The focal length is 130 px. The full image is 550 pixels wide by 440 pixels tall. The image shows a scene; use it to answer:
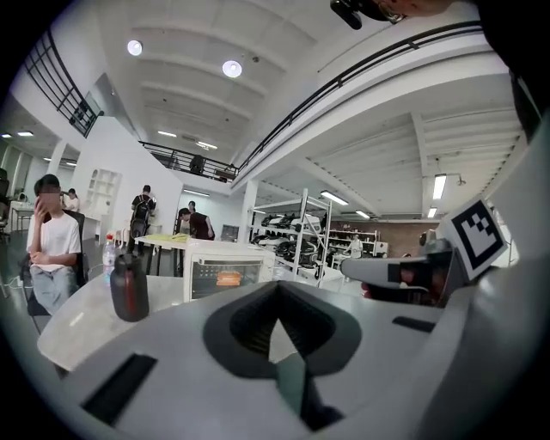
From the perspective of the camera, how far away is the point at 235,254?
527 millimetres

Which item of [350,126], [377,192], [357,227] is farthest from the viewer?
[357,227]

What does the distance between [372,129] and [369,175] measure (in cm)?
141.8

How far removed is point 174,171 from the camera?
12.270 ft

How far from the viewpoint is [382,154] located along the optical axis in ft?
5.424

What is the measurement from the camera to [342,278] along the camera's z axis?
2.275 m

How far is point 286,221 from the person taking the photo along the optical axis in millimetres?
1975

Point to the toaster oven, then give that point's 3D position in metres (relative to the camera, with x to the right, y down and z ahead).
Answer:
(225,272), at (-0.218, 0.243, 0.525)

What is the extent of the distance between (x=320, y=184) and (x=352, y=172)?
1.040 metres

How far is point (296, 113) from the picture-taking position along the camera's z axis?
2321 millimetres

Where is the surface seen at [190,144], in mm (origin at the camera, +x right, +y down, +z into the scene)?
(-3516, -3058, 4377)

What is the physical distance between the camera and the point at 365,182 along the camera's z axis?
9.061 feet

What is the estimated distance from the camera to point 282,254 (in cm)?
184.7

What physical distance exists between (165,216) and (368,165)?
4.715m

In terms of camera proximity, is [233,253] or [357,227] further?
[357,227]

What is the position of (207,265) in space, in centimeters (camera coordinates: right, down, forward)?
(-27.2, 19.4, 47.0)

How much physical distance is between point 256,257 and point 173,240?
4.949ft

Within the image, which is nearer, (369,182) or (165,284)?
(165,284)
